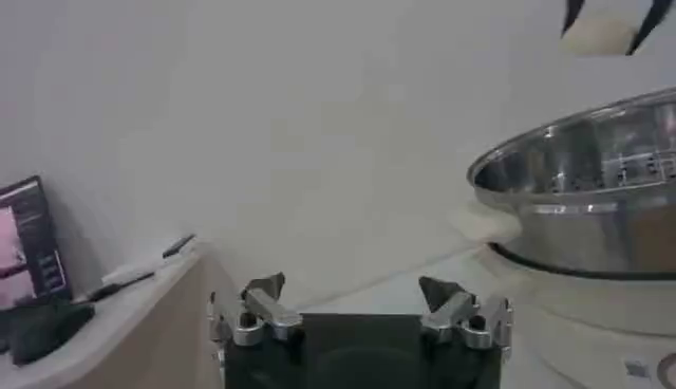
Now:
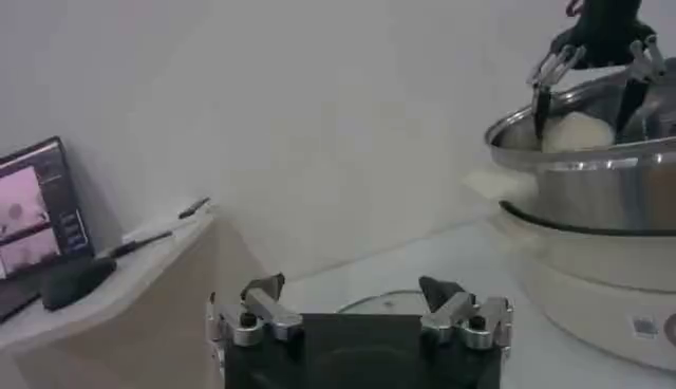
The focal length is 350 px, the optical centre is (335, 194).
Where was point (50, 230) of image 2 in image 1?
[26, 273]
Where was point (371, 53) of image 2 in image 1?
[355, 90]
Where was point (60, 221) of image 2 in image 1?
[37, 263]
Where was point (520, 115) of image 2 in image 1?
[500, 152]
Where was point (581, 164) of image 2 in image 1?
[563, 207]
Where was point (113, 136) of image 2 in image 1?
[97, 175]
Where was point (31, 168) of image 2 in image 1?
[9, 208]
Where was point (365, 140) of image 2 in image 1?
[352, 174]
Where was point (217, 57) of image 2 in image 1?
[203, 96]
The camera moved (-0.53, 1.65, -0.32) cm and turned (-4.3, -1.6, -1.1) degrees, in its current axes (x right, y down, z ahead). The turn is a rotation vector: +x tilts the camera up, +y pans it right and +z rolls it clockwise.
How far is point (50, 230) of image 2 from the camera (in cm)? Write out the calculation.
Same point in image 1: (26, 273)
Lens distortion: small
With the camera's turn undone = (26, 273) rotated by (4.3, 1.6, 1.1) degrees = (46, 239)
Parallax in y = 239 - 230 = 9 px, too small to triangulate
Depth ~ 68.7 cm
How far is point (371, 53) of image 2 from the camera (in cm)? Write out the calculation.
Same point in image 1: (355, 90)
Lens distortion: small
With the camera's turn undone = (355, 90) rotated by (4.3, 1.6, 1.1) degrees = (368, 61)
Parallax in y = 61 - 53 = 8 px, too small to triangulate
Depth ~ 61.9 cm
